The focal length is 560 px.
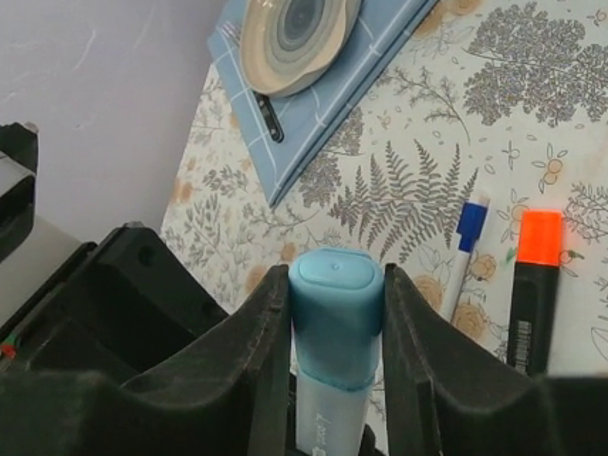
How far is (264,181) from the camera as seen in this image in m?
0.58

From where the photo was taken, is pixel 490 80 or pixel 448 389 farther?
pixel 490 80

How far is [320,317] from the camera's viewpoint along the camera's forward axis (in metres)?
0.14

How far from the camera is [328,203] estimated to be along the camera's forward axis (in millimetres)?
508

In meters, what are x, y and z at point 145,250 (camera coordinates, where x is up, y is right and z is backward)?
(-0.008, -0.059, -0.214)

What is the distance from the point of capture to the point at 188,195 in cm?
73.0

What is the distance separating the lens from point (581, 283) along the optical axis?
315mm

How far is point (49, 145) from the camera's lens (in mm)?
707

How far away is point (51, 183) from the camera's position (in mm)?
721

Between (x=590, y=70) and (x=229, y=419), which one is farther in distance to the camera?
(x=590, y=70)

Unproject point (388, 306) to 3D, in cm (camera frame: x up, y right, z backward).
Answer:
(-1.6, 1.8, -11.8)

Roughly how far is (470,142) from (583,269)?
0.12 meters

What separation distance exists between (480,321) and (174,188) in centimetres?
51.0

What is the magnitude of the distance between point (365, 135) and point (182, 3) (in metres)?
0.41

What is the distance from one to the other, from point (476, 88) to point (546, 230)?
13.0 cm

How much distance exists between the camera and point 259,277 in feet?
1.88

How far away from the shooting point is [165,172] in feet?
2.62

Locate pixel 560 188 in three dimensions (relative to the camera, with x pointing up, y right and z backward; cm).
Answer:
(2.5, 15.9, -33.5)

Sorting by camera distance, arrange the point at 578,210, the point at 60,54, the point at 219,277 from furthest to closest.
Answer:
the point at 60,54, the point at 219,277, the point at 578,210

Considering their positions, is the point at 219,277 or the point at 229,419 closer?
the point at 229,419

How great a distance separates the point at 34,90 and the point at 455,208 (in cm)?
53.9

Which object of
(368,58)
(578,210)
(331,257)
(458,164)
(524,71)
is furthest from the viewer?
(368,58)

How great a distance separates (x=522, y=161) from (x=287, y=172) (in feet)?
0.80
